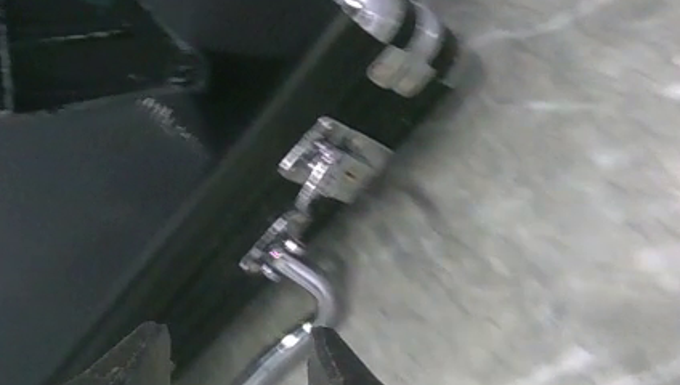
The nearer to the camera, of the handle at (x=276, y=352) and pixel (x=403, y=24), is pixel (x=403, y=24).
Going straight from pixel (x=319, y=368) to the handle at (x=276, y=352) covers 18 cm.
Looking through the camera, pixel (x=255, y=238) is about 27 cm away.
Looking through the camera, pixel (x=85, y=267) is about 30 cm away.
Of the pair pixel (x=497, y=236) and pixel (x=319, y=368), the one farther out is pixel (x=497, y=236).
